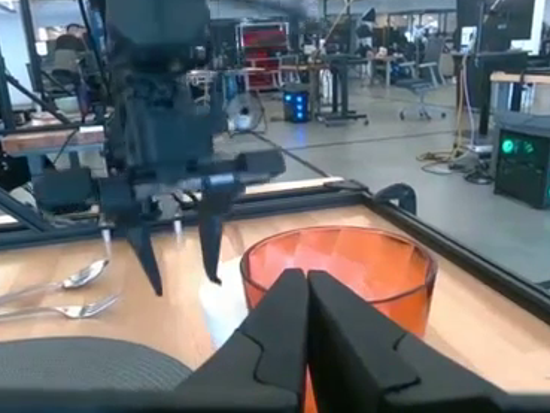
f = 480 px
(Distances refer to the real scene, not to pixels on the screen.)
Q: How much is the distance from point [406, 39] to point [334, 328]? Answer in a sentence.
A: The segment joining point [406, 39] and point [334, 328] has a length of 209.3 inches.
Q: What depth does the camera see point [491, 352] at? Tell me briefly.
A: The depth of point [491, 352] is 17.1 inches.
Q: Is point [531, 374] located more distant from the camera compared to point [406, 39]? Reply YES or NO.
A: NO.
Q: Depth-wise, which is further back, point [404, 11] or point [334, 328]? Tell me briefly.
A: For point [404, 11] versus point [334, 328], the deeper object is point [404, 11].
